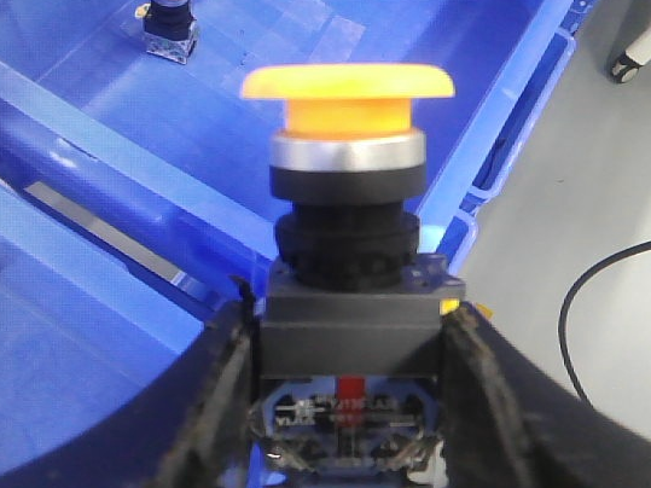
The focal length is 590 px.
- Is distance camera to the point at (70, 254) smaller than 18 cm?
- No
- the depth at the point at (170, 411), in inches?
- Around 2.9 in
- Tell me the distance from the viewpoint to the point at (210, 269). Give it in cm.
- Around 29.8 cm
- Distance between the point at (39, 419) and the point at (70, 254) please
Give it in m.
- Around 0.171 m
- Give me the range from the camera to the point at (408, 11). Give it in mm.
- Around 539 mm
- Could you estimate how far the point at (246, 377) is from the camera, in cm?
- Around 10.1 cm
